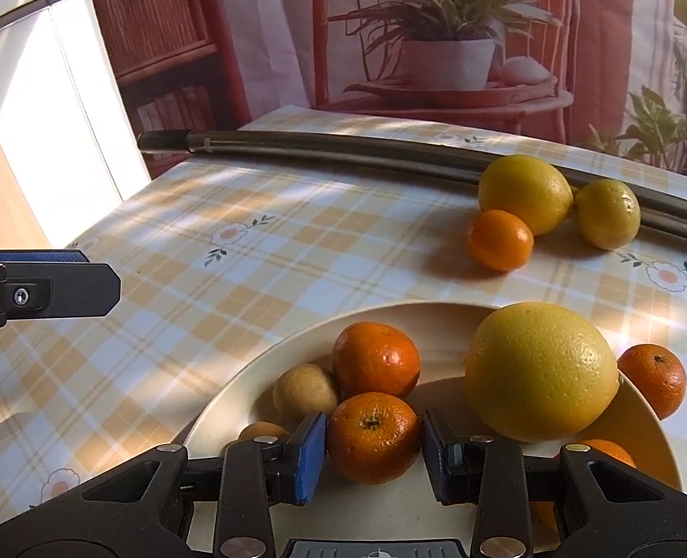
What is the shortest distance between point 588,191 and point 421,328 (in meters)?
0.15

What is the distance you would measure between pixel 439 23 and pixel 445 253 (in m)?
0.47

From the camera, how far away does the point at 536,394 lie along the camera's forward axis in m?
0.14

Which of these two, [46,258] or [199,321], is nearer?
[46,258]

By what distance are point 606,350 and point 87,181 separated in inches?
51.13

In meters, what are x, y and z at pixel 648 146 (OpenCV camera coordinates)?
(0.571, -0.268, 0.666)

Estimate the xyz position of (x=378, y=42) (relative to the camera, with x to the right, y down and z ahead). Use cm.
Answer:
(4.7, -35.5, 59.2)

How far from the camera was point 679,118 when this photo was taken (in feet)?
2.02

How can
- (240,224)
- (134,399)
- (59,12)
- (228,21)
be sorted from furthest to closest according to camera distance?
(59,12), (228,21), (240,224), (134,399)

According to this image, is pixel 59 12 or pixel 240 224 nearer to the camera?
pixel 240 224

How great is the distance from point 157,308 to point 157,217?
0.14m

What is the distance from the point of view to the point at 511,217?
246 millimetres

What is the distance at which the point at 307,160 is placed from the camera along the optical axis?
419 millimetres

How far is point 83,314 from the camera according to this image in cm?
13.6

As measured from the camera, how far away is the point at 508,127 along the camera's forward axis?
66.1cm

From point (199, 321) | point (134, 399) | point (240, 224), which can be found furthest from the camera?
point (240, 224)

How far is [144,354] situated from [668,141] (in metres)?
0.90

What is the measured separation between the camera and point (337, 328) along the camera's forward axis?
8.24 inches

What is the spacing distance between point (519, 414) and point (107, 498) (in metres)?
0.13

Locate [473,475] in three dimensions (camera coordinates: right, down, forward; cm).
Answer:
(3.0, 4.5, 9.2)

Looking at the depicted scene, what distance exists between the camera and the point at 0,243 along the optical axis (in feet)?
2.83

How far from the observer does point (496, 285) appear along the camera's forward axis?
25.0cm

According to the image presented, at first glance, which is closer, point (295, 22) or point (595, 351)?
point (595, 351)
